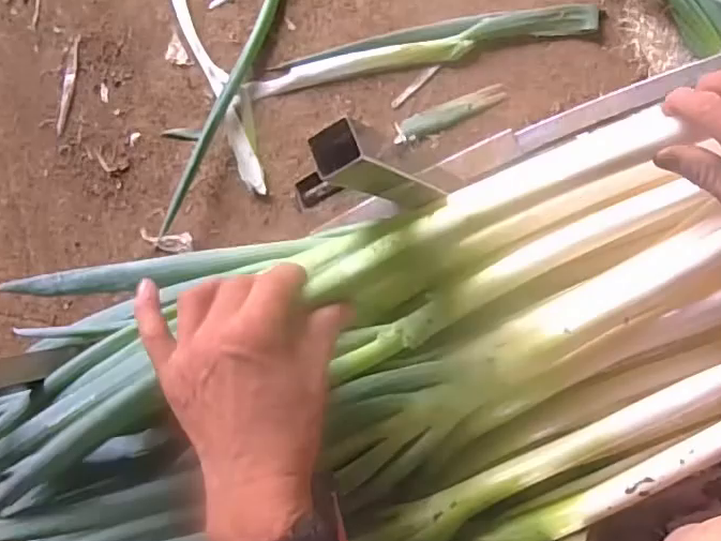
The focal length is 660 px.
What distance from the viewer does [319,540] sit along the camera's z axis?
0.292 meters

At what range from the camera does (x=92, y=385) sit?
1.496 ft

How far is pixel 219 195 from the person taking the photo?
2.818ft

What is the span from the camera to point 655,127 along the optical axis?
1.392ft

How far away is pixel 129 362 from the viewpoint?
0.461 m

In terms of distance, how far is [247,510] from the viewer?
0.965ft

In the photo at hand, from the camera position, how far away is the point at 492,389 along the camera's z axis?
0.408m
